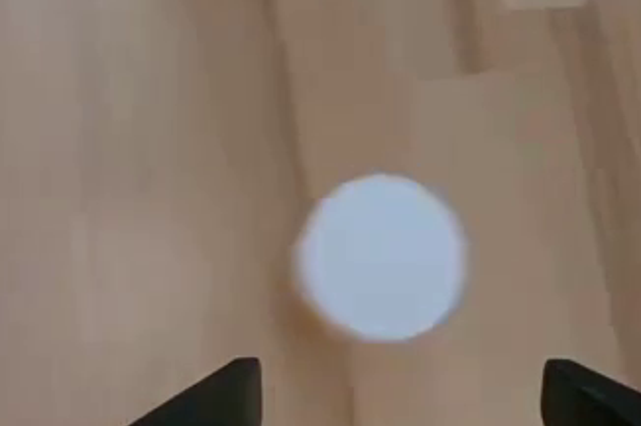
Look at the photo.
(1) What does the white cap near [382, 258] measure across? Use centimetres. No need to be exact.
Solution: 5 centimetres.
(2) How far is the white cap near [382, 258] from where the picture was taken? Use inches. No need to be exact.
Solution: 7 inches.
